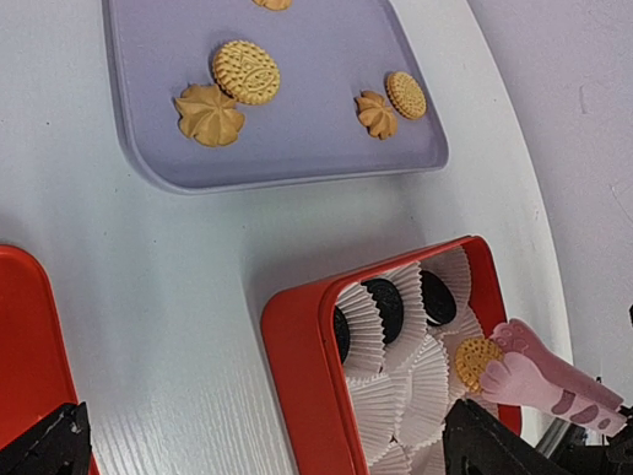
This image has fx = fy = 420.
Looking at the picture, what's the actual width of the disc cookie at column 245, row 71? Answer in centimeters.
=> Approximately 4.8 cm.
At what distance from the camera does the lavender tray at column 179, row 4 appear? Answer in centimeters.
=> Approximately 26.1 cm.
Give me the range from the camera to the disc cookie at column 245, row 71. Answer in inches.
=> Approximately 10.3 in.
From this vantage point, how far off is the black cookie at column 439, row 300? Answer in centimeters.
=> Approximately 29.7 cm.
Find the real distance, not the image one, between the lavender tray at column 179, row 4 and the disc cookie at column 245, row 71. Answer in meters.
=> Approximately 0.071 m.
